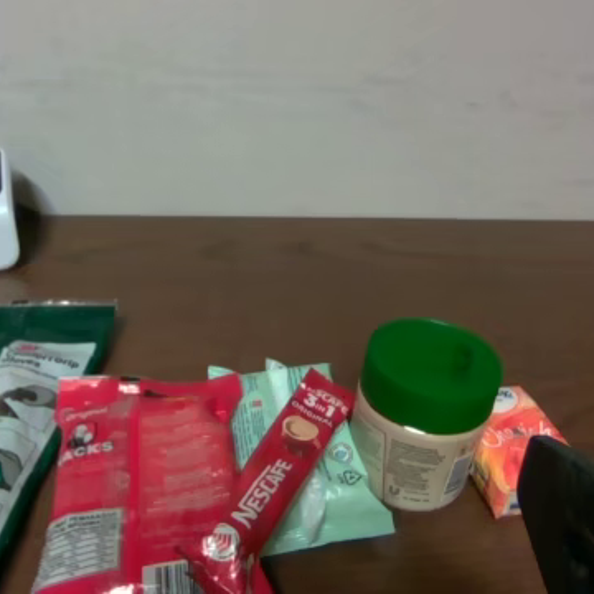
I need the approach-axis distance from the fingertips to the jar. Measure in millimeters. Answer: 140 mm
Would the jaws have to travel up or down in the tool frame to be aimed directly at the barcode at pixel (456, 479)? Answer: Down
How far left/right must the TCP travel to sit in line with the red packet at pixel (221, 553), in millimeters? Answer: Left by 9 mm
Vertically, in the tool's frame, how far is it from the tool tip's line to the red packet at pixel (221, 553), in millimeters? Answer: Down by 122 mm
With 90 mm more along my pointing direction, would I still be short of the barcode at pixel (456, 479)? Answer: Yes
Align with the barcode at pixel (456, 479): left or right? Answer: Right
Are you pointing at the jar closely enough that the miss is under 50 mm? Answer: No
